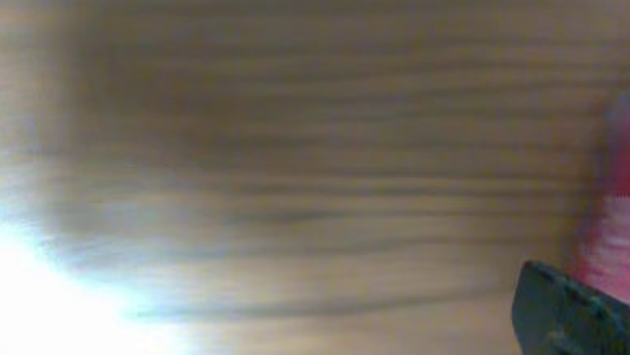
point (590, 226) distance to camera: 18 centimetres.
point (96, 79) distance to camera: 13 centimetres.
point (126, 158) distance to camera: 14 centimetres.
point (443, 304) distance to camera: 17 centimetres.
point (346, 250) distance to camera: 16 centimetres.
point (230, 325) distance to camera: 15 centimetres.
